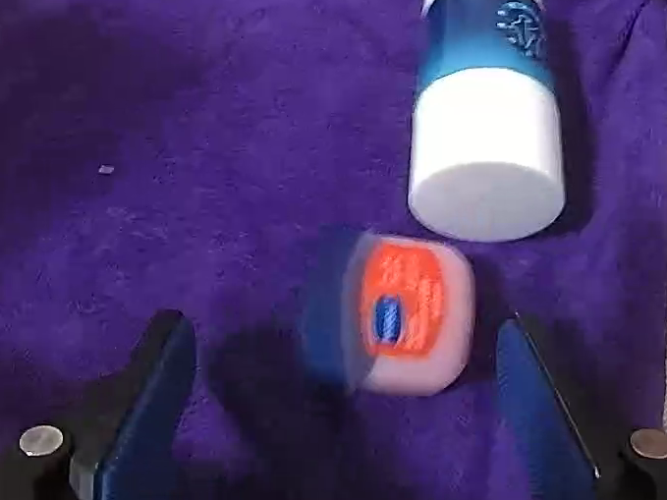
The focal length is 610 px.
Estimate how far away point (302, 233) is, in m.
0.15
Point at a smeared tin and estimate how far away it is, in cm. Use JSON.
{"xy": [398, 320], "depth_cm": 11.8}
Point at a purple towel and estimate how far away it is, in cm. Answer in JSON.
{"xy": [157, 138], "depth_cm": 16.7}
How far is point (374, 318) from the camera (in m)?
0.12
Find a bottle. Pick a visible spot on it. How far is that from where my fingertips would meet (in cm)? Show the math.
Where the fingertips would meet: pixel (351, 331), depth ≈ 12.9 cm
Bottle: pixel (486, 98), depth ≈ 13.3 cm
Ahead = object depth - fingertip depth = 13.3 - 12.9 = 0.4 cm
Right of the fingertips ≈ 3.0 cm
Down from the fingertips ≈ -5.1 cm
Total distance = √(ahead² + right² + down²) = √(0.4² + 3.0² + (-5.1)²) = 5.9 cm
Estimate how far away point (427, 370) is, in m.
0.12
